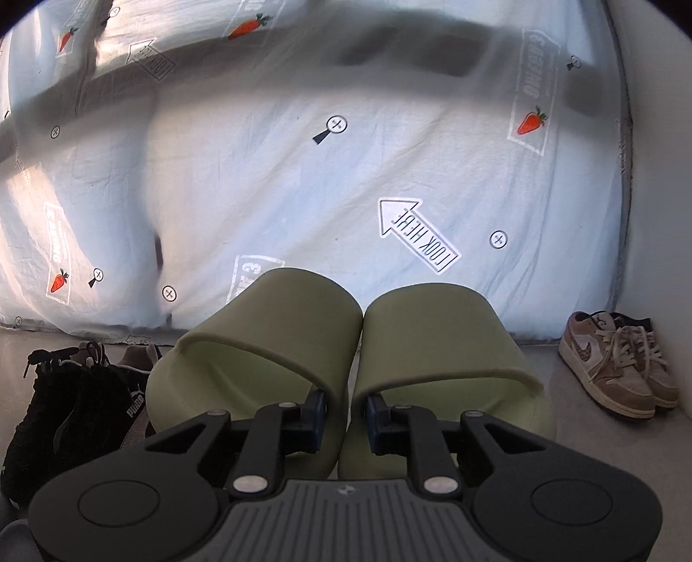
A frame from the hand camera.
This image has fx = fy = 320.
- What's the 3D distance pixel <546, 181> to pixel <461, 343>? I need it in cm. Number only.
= 46.2
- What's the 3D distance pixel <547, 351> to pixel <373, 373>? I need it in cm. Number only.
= 53.4
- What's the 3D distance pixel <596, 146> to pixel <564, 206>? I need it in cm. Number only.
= 14.9
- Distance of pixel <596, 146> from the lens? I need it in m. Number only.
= 0.394
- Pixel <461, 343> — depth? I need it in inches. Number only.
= 5.1
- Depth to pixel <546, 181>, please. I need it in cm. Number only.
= 42.1
